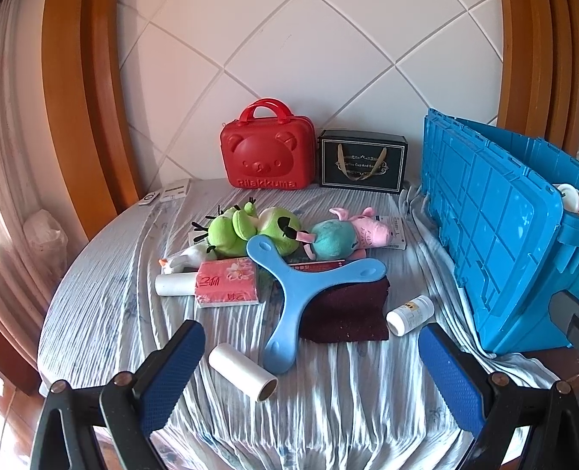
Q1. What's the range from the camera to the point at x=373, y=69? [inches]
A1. roughly 20 inches

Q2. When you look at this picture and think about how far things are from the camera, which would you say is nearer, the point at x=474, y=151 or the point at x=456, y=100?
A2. the point at x=474, y=151

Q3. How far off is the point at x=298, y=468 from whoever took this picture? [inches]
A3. roughly 9 inches

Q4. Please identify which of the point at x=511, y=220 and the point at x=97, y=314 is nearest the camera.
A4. the point at x=511, y=220

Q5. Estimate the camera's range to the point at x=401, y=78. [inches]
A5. roughly 20 inches

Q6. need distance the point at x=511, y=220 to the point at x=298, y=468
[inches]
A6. roughly 15 inches

